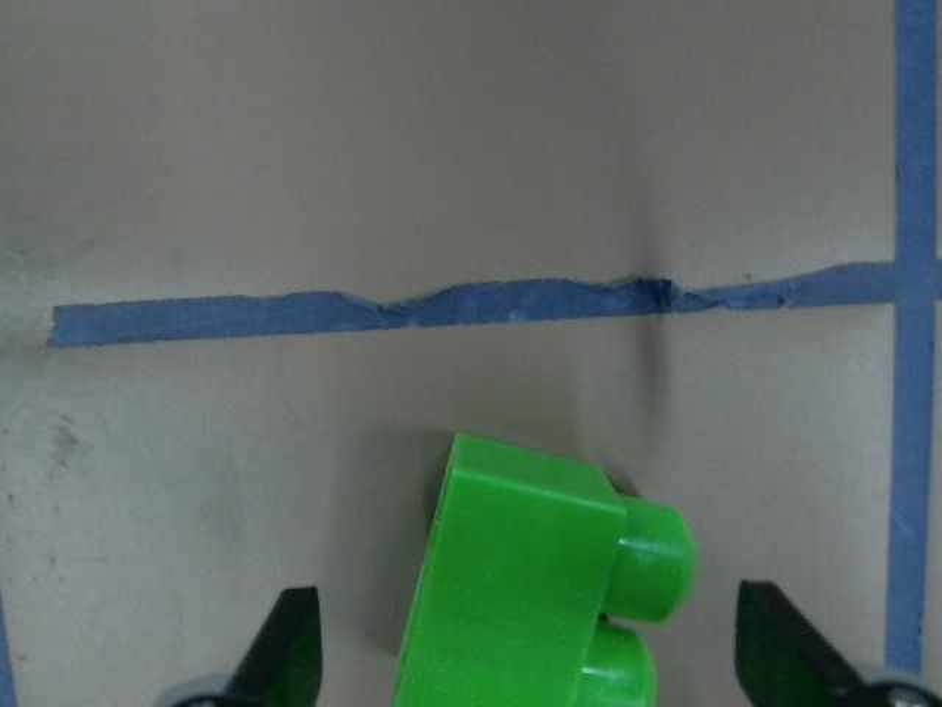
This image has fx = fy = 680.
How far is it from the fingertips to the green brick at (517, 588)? roughly 2.1 centimeters
